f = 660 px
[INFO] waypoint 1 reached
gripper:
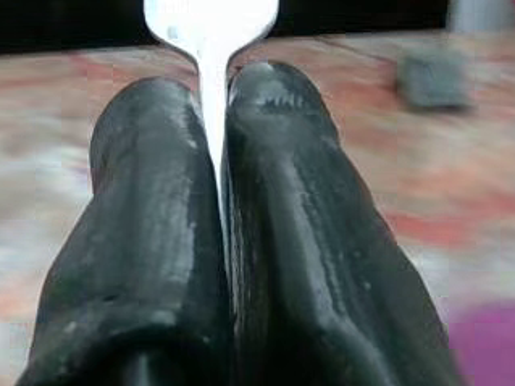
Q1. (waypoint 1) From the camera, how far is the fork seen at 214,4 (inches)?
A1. About 4.4 inches.

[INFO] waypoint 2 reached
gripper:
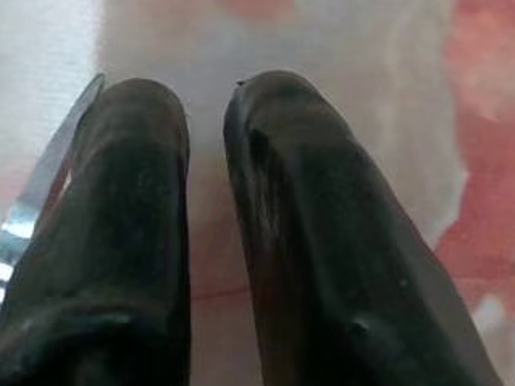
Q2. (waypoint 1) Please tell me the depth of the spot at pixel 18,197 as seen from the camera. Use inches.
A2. Estimated at 19.9 inches.

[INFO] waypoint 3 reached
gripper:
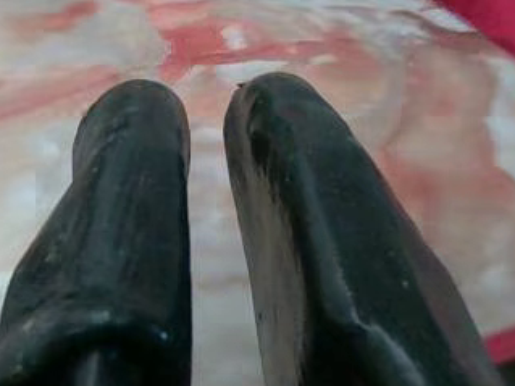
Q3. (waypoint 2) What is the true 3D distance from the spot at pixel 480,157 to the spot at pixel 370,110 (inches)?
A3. Looks like 1.0 inches.

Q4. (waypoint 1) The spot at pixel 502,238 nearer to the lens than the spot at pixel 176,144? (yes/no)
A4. No.

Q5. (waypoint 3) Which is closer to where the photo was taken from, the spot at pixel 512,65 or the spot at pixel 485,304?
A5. The spot at pixel 485,304, I think.

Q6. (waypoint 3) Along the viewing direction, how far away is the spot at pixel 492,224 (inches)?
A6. Looks like 9.1 inches.

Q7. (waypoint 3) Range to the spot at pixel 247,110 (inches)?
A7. 4.0 inches from the camera.

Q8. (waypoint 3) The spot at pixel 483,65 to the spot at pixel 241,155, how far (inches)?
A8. ~9.7 inches

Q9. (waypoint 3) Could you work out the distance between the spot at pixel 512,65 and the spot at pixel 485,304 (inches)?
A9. Straight line: 6.2 inches.

